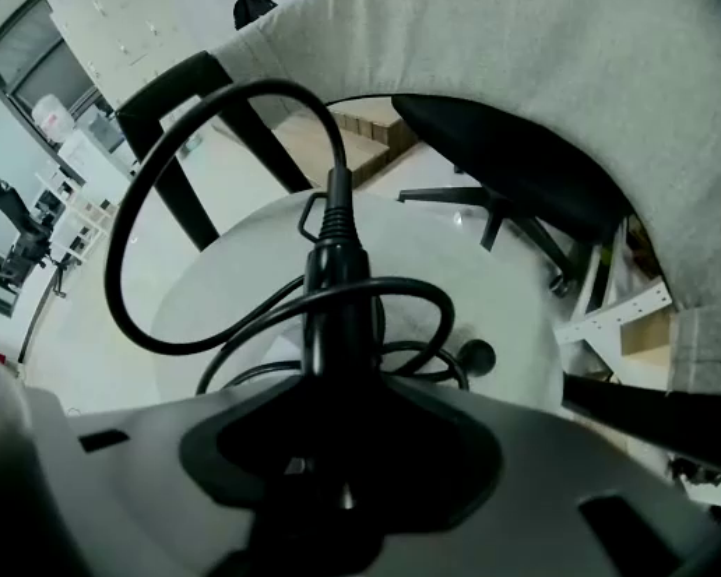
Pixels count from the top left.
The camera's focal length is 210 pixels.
For this image, determine the depth of the seat at <507, 295>. Answer in inches.
That's 7.2 inches.
Let me know how far beyond pixel <500, 356> pixel <225, 278> sits along the viewing direction. Answer in inches.
Pixel <225, 278> is 1.9 inches farther back.
How much greater is the camera distance to pixel <432, 186> than to pixel <436, 229> in inches?
Roughly 24.2 inches farther from the camera.
quick q: pixel <161, 278> under 80 inches from the cam? Write 1 for yes and 0 for no.
1
